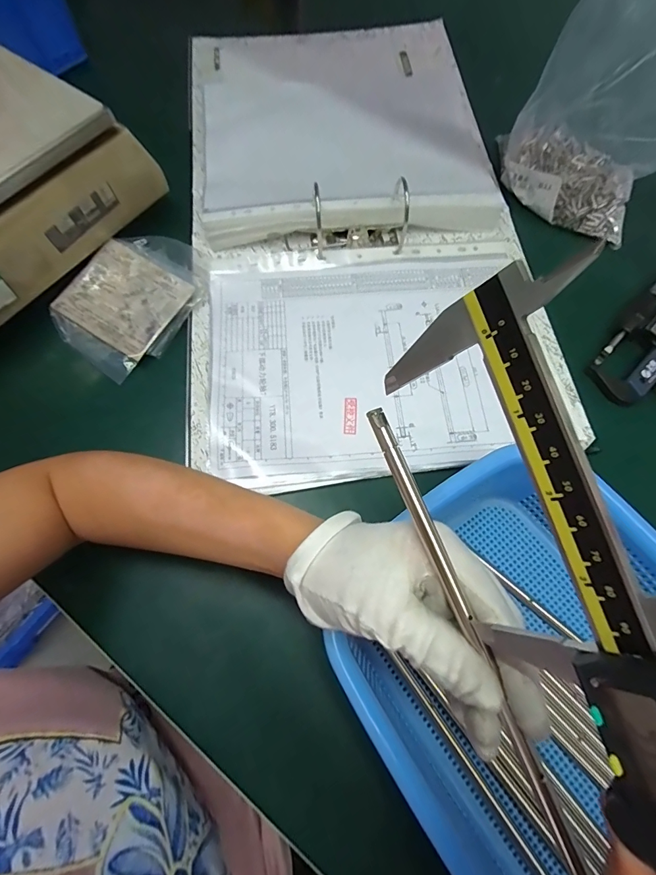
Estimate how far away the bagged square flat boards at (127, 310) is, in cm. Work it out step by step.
Endpoints: (185, 243), (83, 356)
Actual size: about 14.8 cm
Size in pixels = sqrt((185 - 83)^2 + (356 - 243)^2) = 152 px
Focal length: about 410 px
Distance from the camera = focal length * actual size / size in pixels = 410 * 14.8 / 152 = 39.9 cm
